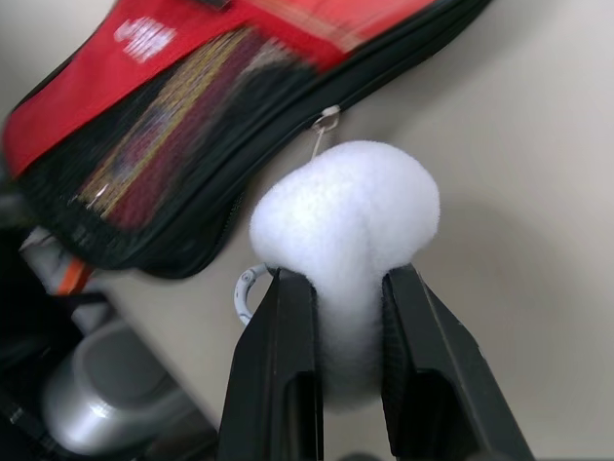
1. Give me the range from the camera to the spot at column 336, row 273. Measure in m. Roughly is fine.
0.07 metres
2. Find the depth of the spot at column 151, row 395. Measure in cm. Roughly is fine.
28 centimetres
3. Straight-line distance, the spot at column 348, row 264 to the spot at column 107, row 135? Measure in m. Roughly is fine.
0.13 metres
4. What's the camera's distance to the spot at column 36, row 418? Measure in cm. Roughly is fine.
27 centimetres
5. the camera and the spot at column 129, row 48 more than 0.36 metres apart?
No
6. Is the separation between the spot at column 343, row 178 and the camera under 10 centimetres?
Yes
